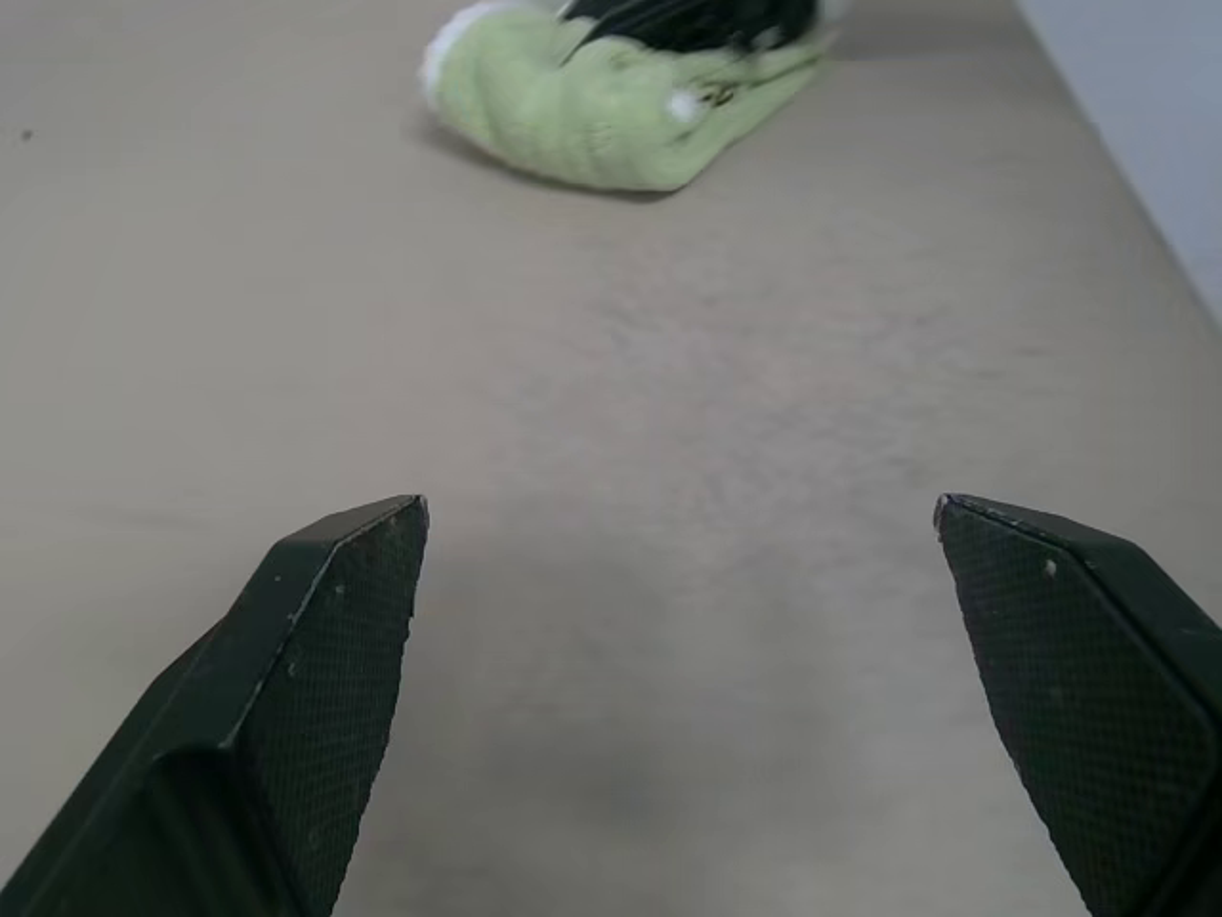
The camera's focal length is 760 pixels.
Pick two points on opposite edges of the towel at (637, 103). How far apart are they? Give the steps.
Physical size ≈ 13.6 cm
Edges: (423, 80), (766, 118)
Size in pixels = √((766 − 423)² + (118 − 80)²) = 345 px
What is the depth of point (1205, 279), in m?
0.229
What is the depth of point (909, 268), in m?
0.240
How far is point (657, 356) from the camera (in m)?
0.221
